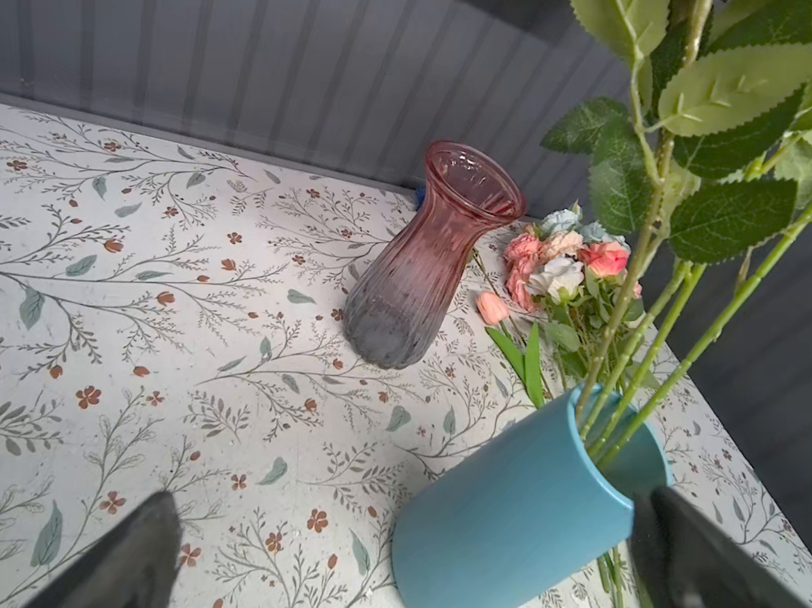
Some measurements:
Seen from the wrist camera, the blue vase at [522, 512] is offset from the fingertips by 0.068 m right.
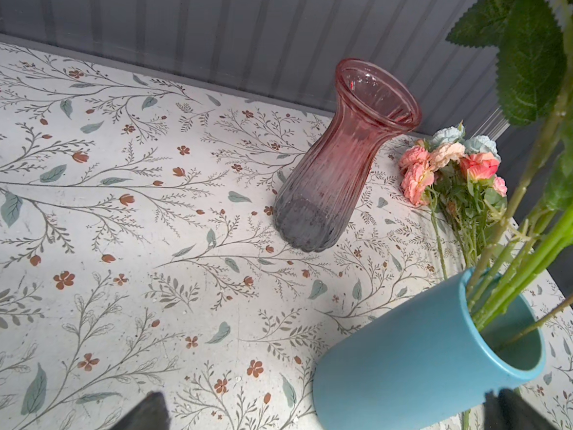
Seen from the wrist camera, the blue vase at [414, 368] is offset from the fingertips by 0.061 m right.
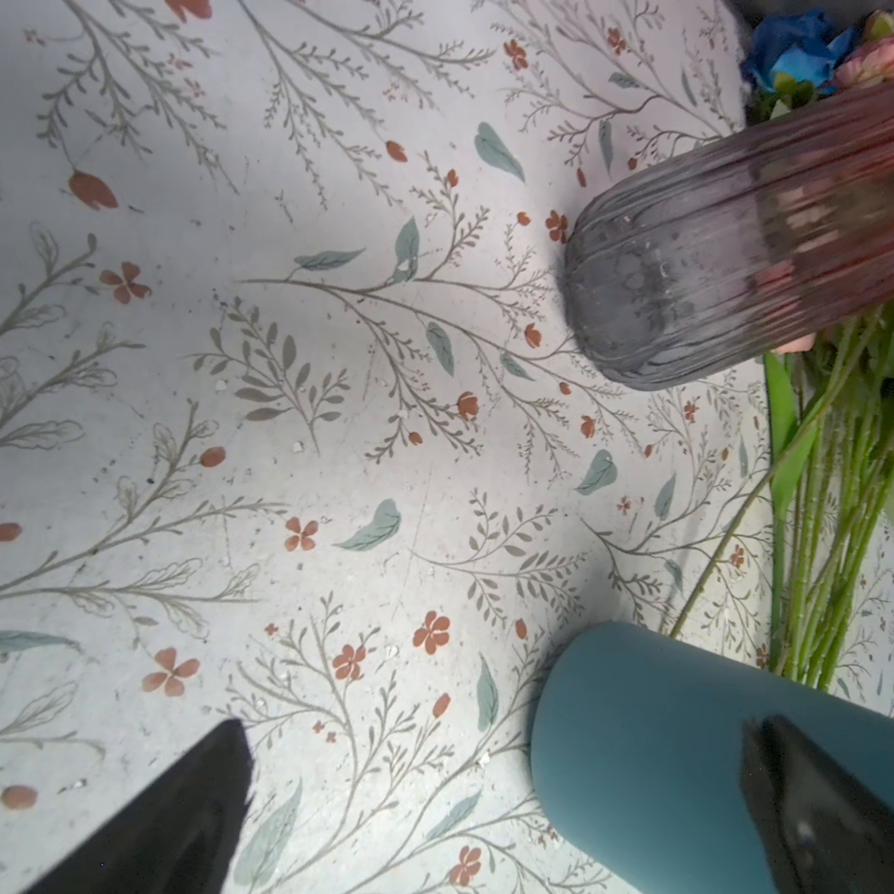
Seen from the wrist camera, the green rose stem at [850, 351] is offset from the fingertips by 0.273 m right.
